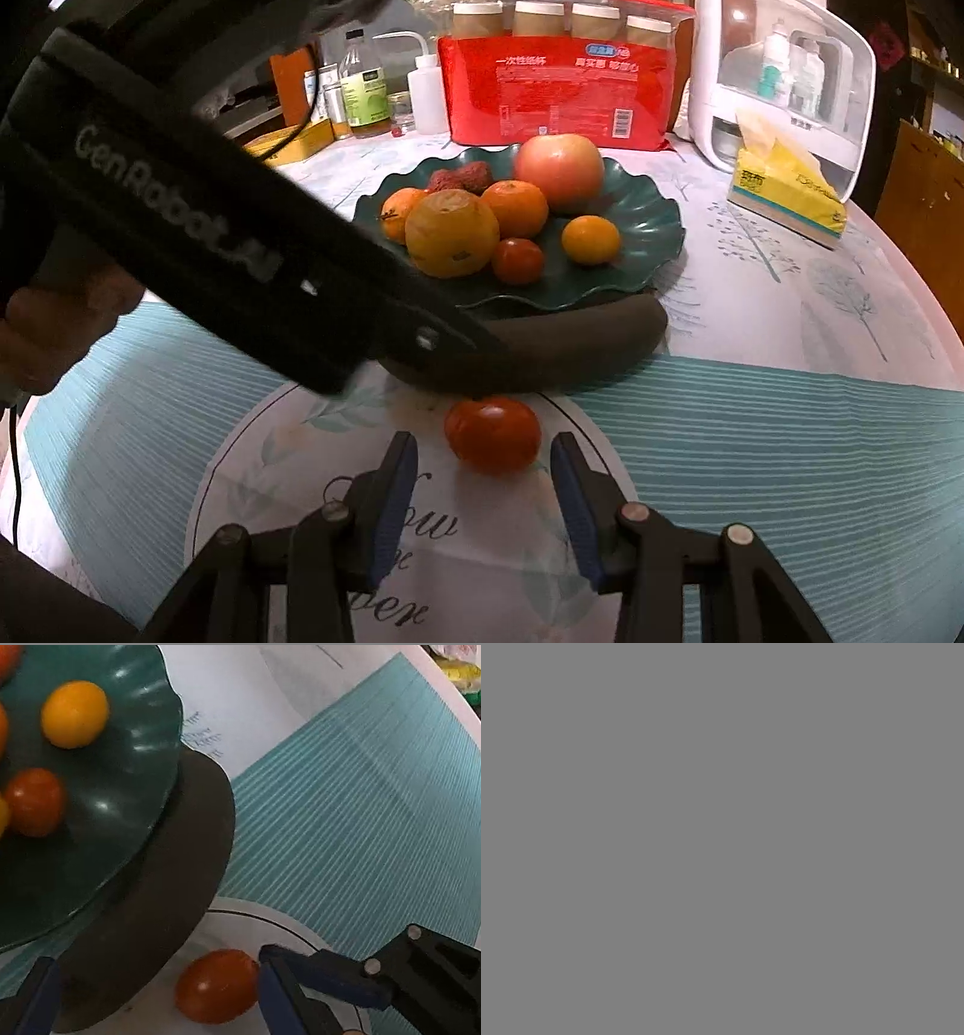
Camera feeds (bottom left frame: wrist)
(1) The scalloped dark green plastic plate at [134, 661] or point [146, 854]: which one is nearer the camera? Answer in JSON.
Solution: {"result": "point [146, 854]"}
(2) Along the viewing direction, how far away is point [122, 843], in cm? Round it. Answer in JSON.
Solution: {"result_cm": 15}
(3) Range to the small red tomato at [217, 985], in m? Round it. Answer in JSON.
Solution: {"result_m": 0.14}
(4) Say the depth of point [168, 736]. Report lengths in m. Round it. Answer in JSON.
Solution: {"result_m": 0.17}
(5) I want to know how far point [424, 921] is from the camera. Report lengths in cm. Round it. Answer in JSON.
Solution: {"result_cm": 24}
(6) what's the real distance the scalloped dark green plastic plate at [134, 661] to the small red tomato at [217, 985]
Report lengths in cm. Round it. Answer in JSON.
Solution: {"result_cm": 17}
